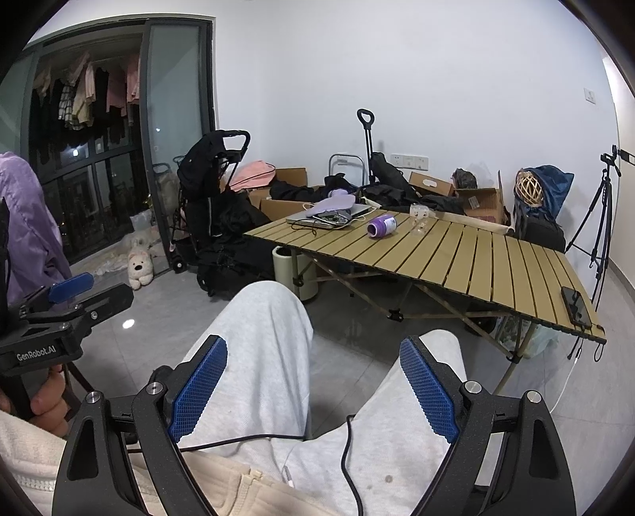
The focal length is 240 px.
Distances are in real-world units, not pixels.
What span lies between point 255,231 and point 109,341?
1.12m

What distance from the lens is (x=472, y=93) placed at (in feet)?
2.88

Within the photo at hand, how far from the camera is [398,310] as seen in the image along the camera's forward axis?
676 mm

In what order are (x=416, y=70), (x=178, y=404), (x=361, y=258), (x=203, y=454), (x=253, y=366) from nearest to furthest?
(x=178, y=404), (x=203, y=454), (x=253, y=366), (x=361, y=258), (x=416, y=70)

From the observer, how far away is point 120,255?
2.10 m

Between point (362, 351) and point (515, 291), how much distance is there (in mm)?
648

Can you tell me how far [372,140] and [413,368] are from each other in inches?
63.57

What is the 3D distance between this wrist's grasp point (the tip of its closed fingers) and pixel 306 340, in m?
0.28

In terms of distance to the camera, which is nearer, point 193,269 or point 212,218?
point 212,218

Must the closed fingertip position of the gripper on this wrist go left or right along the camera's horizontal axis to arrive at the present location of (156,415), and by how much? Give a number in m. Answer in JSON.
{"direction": "left", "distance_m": 0.051}

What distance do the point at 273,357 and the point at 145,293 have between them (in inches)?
63.58

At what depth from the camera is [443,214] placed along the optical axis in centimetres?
88.4

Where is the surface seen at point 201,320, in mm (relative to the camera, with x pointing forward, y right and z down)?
(1169, -590, 269)

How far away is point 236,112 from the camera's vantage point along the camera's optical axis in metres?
1.71

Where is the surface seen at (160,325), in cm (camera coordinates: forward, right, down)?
(113.5, -84.4, 31.0)

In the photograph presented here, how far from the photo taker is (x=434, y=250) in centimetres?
62.5

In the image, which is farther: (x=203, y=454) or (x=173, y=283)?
(x=173, y=283)

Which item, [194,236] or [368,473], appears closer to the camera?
[368,473]

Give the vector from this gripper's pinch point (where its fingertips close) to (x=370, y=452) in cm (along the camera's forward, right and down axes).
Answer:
(6.7, 5.8, 15.4)

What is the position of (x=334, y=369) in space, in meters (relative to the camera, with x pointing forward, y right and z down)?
(0.863, 0.079, 0.378)

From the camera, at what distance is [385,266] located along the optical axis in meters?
0.56

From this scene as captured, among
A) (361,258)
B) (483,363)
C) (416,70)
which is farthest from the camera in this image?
(416,70)

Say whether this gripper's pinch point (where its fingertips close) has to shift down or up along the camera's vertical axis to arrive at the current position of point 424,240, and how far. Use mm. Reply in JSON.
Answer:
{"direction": "up", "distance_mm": 124}

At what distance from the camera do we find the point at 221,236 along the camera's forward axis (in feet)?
4.12

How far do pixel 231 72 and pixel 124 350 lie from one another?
2.21 metres

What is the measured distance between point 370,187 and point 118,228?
3180 mm

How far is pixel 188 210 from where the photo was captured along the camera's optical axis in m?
1.18
